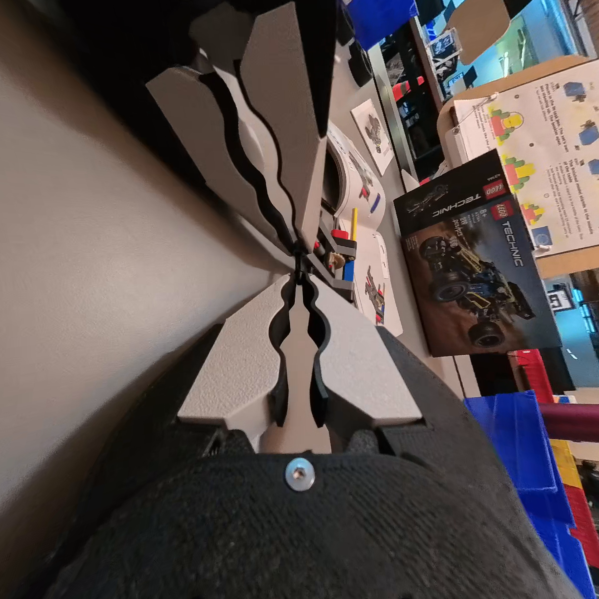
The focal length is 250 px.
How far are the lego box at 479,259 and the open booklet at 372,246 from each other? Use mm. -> 160 millimetres.
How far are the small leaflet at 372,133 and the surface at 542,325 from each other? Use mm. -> 370 millimetres.
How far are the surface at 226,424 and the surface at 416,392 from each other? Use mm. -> 51 millimetres.
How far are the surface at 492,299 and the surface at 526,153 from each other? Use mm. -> 276 millimetres.
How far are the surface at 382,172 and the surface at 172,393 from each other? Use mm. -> 449 millimetres.
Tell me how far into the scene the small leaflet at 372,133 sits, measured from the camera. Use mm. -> 418 millimetres.
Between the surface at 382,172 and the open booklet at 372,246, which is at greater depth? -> The surface at 382,172.
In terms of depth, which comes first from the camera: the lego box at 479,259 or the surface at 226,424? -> The surface at 226,424.
